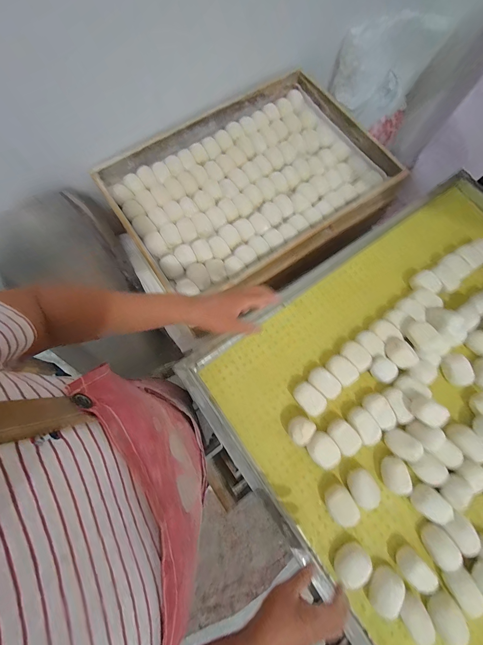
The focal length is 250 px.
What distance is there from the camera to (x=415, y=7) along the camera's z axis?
2.872 ft

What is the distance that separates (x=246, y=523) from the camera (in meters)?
1.268

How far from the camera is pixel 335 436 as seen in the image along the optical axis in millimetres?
553

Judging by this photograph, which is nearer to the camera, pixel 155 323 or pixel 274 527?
pixel 155 323

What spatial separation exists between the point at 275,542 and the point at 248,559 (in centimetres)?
14.6

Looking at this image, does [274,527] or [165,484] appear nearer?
[165,484]

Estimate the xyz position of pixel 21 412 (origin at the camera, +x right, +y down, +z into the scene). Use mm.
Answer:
(-169, 69, 194)

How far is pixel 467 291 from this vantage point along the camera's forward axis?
2.166ft

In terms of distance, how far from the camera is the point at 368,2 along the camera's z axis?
835 mm

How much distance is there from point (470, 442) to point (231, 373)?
0.554 m

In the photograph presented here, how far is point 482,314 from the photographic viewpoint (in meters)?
0.609

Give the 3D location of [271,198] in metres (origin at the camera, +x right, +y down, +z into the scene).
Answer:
(0.094, -0.386, 0.782)

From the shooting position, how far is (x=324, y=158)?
2.744 ft

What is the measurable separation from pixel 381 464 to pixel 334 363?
24.2 cm

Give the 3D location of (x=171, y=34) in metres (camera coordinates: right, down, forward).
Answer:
(-0.174, -0.717, 0.627)

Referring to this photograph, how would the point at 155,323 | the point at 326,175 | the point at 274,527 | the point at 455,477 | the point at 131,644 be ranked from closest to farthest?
the point at 131,644 → the point at 155,323 → the point at 455,477 → the point at 326,175 → the point at 274,527

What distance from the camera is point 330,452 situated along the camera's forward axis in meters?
0.544

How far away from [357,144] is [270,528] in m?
1.644

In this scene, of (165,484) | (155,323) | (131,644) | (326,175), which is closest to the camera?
(131,644)

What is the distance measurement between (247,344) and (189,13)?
0.802 m

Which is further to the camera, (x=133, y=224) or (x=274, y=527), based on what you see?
(x=274, y=527)

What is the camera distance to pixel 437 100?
1.261 m

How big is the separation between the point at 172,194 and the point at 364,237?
56.9cm
